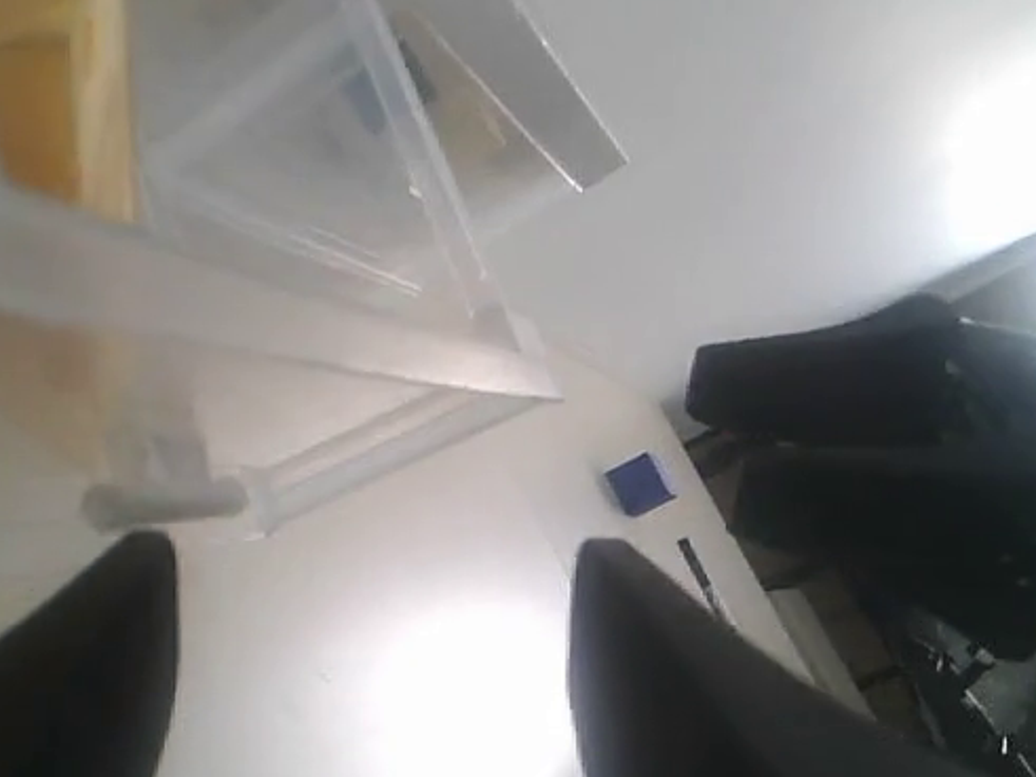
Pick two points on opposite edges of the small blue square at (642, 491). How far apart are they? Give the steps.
Actual span ≈ 7.0 cm
Opposite edges: (626, 460), (651, 509)
Apparent span = √((651 - 626)² + (509 - 460)²) = 55 px
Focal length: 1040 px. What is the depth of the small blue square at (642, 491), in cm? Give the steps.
Distance from the camera = focal length × actual span / apparent span = 1040 × 7.0 / 55 = 132.4 cm
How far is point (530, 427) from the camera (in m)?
1.10
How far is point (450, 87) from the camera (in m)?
0.28
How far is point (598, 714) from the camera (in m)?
0.11
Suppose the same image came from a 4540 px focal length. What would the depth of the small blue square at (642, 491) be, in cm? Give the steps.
Distance from the camera = focal length × actual span / apparent span = 4540 × 7.0 / 55 = 577.8 cm
